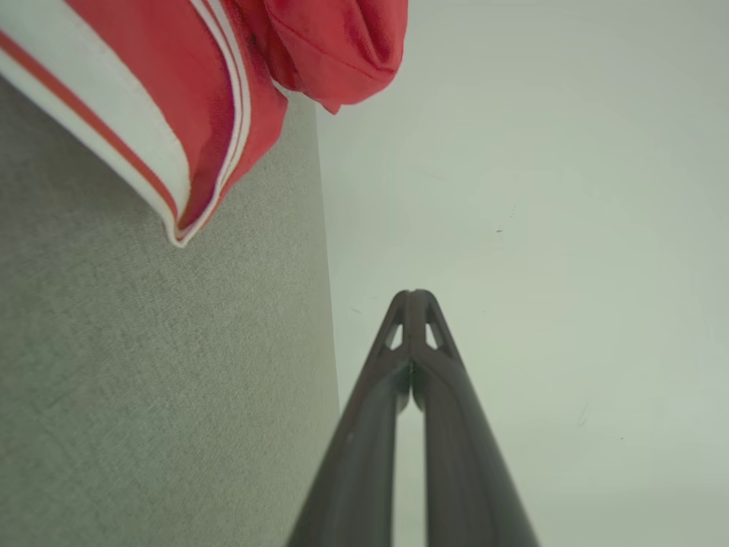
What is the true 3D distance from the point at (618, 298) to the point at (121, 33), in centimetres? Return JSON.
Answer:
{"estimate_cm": 68.5}
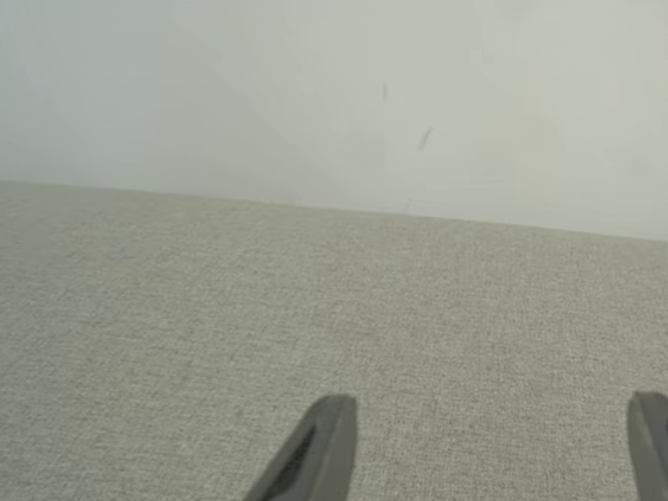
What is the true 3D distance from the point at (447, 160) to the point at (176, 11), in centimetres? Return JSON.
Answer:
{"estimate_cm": 22.8}
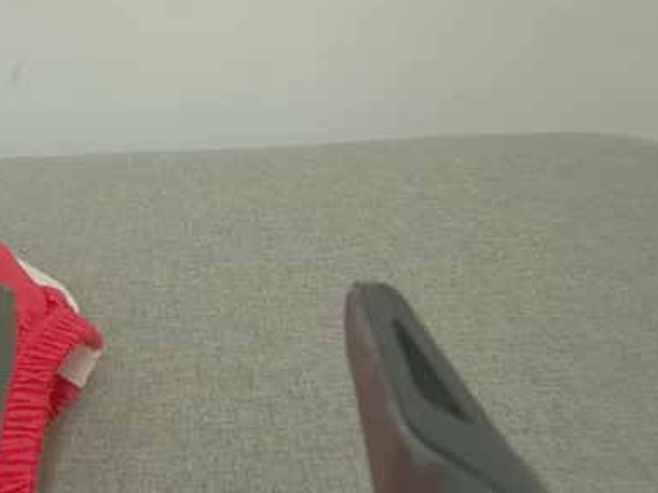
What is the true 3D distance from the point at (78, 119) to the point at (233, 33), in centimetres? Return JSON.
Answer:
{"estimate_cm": 12.8}
